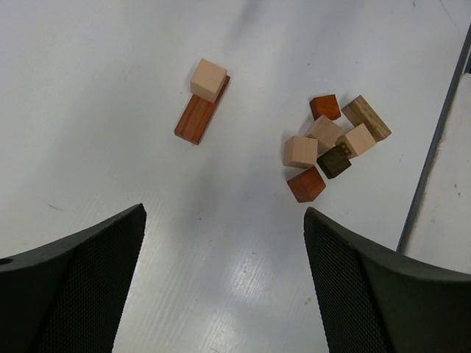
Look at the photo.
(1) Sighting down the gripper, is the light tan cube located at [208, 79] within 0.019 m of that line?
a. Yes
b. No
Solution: b.
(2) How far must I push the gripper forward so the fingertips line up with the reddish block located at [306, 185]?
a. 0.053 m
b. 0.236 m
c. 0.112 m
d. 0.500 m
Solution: c.
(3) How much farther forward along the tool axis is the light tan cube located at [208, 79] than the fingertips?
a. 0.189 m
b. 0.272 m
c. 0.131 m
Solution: a.
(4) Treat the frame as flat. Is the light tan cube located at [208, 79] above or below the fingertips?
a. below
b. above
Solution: b.
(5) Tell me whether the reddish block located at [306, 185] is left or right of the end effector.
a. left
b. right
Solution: b.
